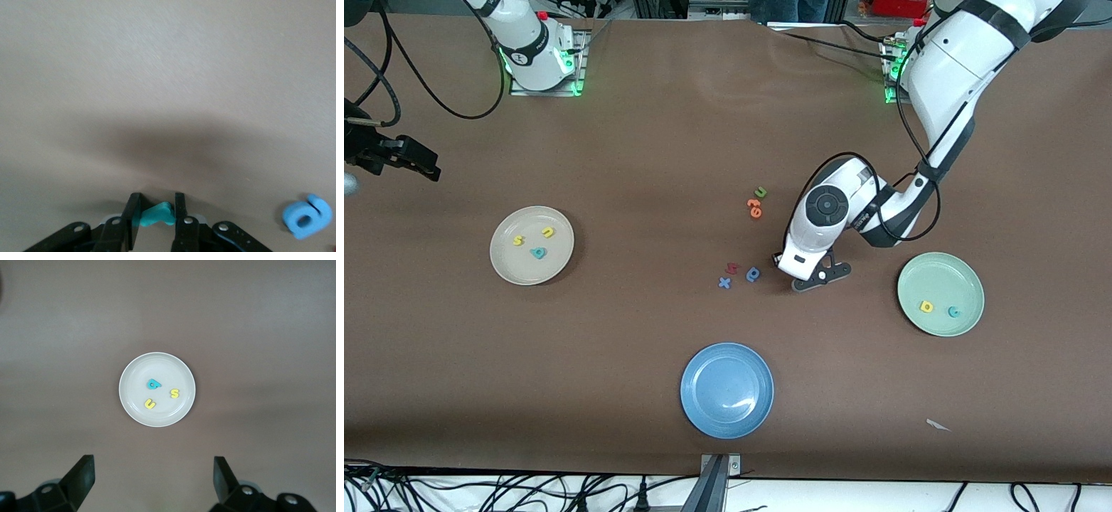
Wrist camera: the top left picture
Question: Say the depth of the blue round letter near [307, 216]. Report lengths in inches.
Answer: 6.1 inches

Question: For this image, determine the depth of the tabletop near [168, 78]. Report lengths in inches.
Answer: 5.6 inches

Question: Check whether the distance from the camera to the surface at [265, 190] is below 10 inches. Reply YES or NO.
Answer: YES

